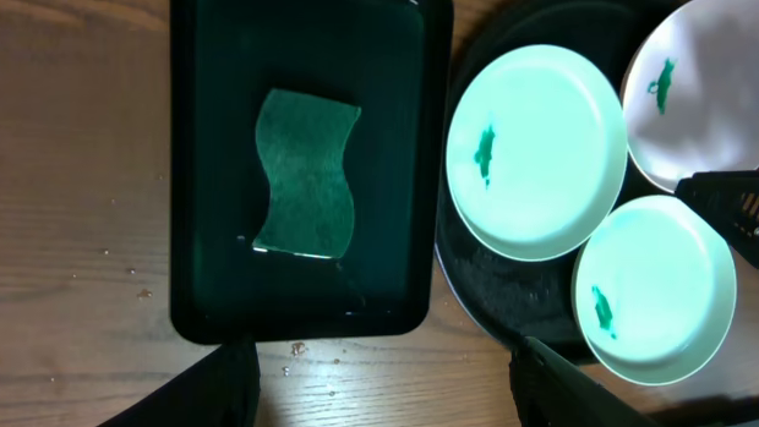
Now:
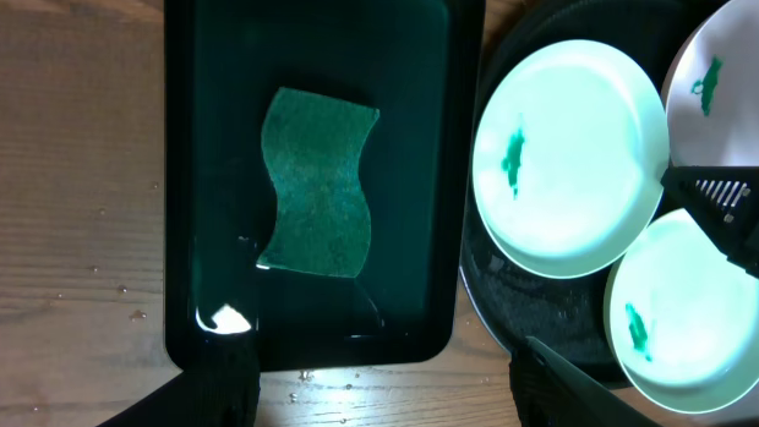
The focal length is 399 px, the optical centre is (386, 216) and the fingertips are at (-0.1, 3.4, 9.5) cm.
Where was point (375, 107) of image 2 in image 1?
[357, 105]
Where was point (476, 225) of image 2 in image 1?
[451, 213]
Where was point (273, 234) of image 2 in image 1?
[266, 218]
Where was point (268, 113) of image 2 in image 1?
[261, 111]
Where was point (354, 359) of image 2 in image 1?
[339, 331]
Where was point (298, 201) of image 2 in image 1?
[288, 189]
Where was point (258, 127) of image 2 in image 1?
[253, 124]
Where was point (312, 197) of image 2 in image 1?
[301, 186]
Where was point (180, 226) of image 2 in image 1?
[183, 213]
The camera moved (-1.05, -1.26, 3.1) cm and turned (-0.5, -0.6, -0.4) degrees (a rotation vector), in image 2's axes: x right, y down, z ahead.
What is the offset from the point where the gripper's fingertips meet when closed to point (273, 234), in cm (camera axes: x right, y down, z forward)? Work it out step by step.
Match in image 1: (266, 218)
Lens distortion: small
With the camera's turn undone = (266, 218) rotated by (0.5, 0.6, 0.4) degrees = (271, 214)
Parallax in y = 214 - 234 = -20 px
Pixels from centre = 214 - 216 = -2 px
Depth = (focal length * move down - pixels from centre * move ahead) / parallax = (399 * (-1.26) - (-2) * 3.1) / (-20) = (-502.74 - (-6.2)) / (-20) = -496.54 / (-20) = 24.8 cm
Right of the camera = (x - centre x) * depth / focal length = (273 - 386) * 24.8 / 399 = -7.0 cm
Down from the camera = (y - centre y) * depth / focal length = (234 - 216) * 24.8 / 399 = 1.1 cm
Offset = (right, down, depth) - fingertips = (-7.0, 1.1, 24.8) - (-0.1, 3.4, 9.5) = (-6.9, -2.3, 15.3) cm
Between the fingers? no
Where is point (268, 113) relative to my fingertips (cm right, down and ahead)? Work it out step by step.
Match in image 1: (261, 111)
Lens distortion: small
With the camera's turn undone = (261, 111) rotated by (0.5, 0.6, 0.4) degrees = (266, 107)
Parallax in y = 107 - 113 = -6 px, too small to triangulate
Depth: about 24.5 cm
Right of the camera = (x - centre x) * depth / focal length = (268 - 386) * 24.5 / 399 = -7.2 cm
Down from the camera = (y - centre y) * depth / focal length = (113 - 216) * 24.5 / 399 = -6.3 cm
Offset = (right, down, depth) - fingertips = (-7.2, -6.3, 24.5) - (-0.1, 3.4, 9.5) = (-7.1, -9.7, 15.0) cm
Between the fingers? no
